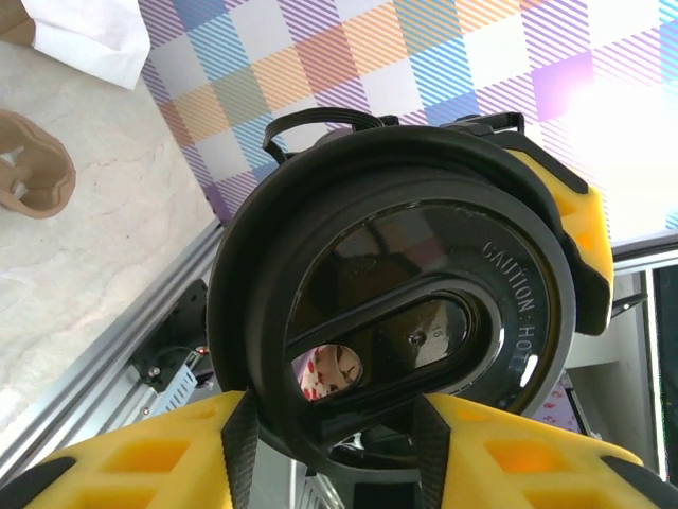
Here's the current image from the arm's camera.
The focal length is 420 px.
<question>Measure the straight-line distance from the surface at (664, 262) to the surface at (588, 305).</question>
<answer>82.5 cm</answer>
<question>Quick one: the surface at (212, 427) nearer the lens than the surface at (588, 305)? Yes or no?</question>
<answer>Yes</answer>
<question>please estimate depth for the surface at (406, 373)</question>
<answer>10.4 cm</answer>
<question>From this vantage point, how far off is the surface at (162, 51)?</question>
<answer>74.8 cm</answer>
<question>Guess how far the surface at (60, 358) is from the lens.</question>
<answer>46.0 cm</answer>
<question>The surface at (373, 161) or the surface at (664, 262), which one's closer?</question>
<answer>The surface at (373, 161)</answer>
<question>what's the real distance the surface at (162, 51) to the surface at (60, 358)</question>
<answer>56.5 cm</answer>
